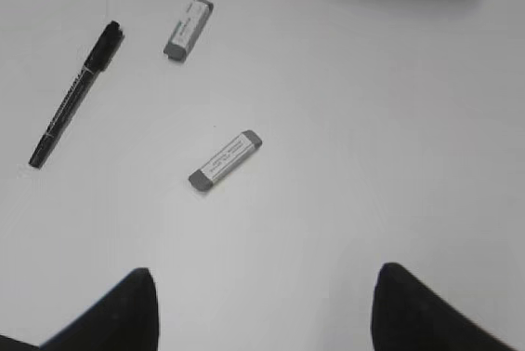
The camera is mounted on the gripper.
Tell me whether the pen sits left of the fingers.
yep
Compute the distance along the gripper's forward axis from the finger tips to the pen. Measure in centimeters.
around 28.0 centimetres
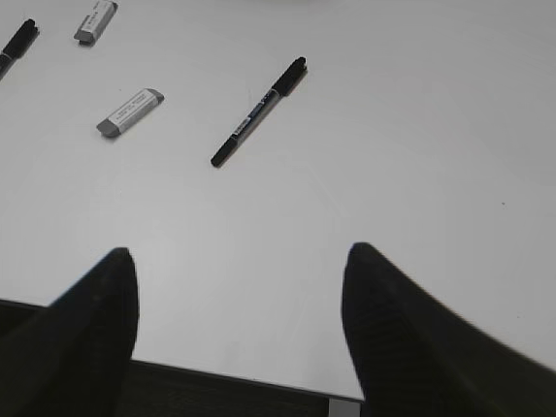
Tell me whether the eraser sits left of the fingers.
yep
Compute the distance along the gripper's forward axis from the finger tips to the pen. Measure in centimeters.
around 29.8 centimetres
